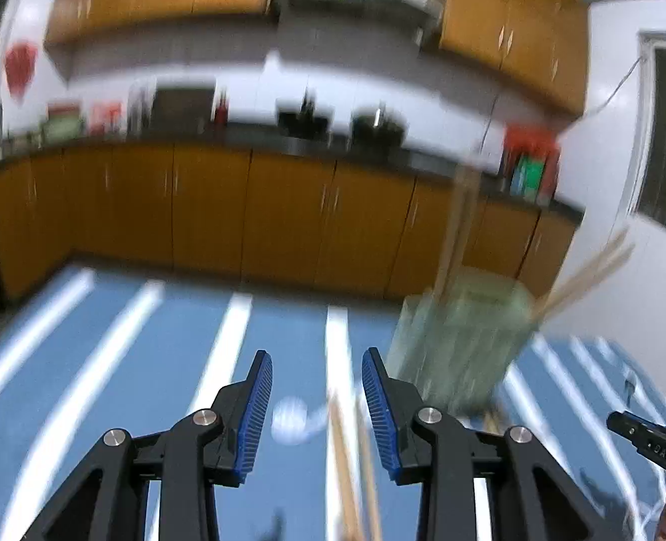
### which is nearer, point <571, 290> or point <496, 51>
point <571, 290>

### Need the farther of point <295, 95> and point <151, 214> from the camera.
point <295, 95>

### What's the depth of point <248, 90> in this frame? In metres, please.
1.64

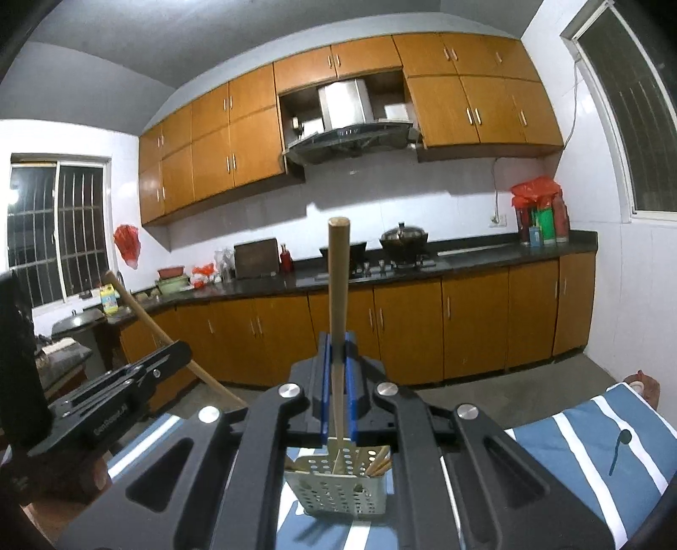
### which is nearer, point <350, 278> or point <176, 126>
point <350, 278>

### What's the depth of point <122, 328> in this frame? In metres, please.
1.26

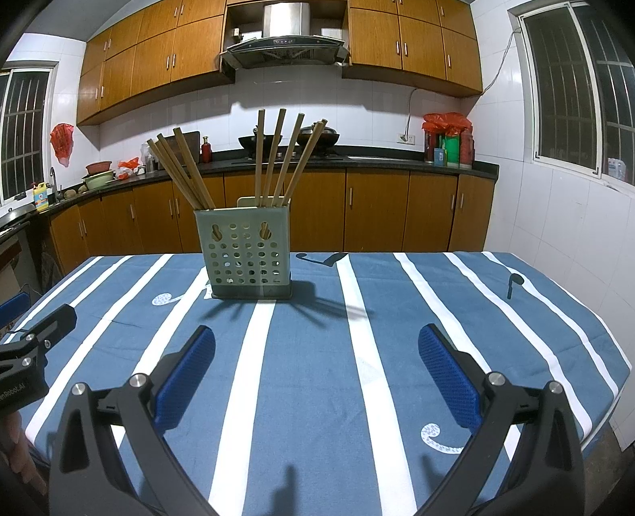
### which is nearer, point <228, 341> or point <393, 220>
point <228, 341>

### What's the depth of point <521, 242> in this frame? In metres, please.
1.27

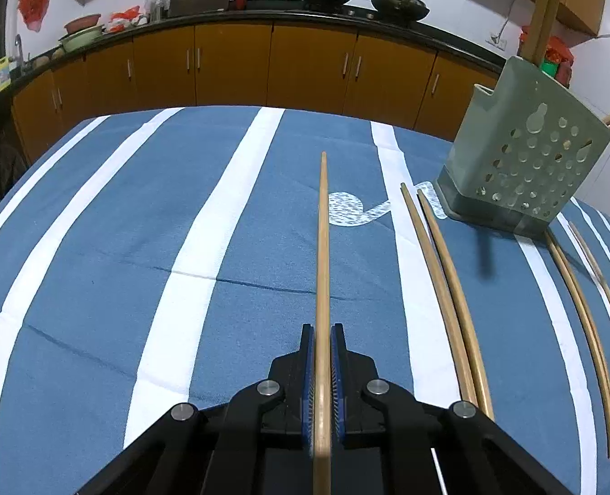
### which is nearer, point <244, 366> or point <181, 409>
point <181, 409>

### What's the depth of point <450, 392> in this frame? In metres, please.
0.11

